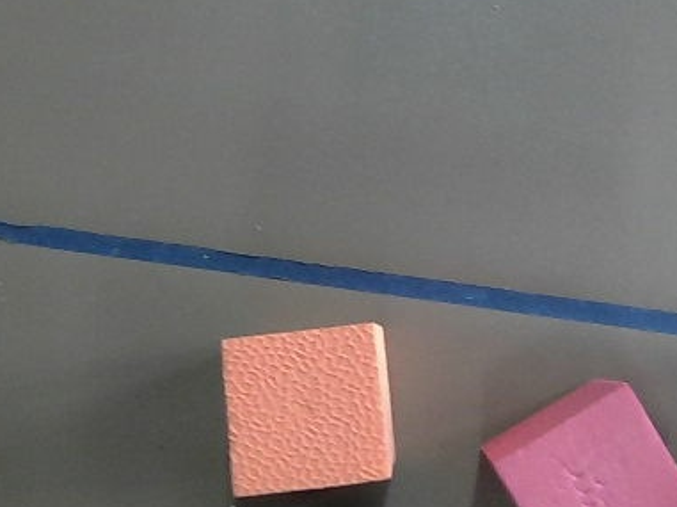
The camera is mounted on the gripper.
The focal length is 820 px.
Tell me the distance from the viewpoint to the surface at x=59, y=363. (in cm) Number only. -> 38.5
Which is nearer in depth, the surface at x=439, y=379 or the surface at x=530, y=506? -> surface at x=530, y=506
Give the depth of the surface at x=347, y=281 relative to the camera. (in cm) Number only. -> 37.7
Along the viewing direction, how far away is the surface at x=516, y=362 in cm? Number only. -> 36.5
From the camera, how far is the surface at x=112, y=356 in cm? Number only. -> 38.4
How far from the surface at x=9, y=36 is the surface at x=112, y=356 in cm? Number only. -> 15.9
